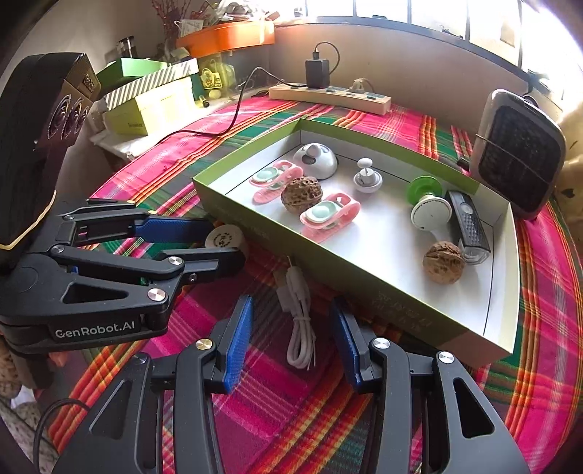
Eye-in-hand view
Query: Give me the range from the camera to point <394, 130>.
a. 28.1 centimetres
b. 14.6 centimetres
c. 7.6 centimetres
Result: a.
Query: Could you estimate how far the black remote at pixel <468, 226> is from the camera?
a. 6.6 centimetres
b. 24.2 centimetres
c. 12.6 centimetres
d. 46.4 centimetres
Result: c.
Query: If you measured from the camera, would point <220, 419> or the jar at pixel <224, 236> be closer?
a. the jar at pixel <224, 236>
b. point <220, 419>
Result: b.
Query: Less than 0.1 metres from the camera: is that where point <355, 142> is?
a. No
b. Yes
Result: a.
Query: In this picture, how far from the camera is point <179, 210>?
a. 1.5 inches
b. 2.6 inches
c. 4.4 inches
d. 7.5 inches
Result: d.
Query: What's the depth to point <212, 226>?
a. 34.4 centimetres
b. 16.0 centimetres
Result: b.
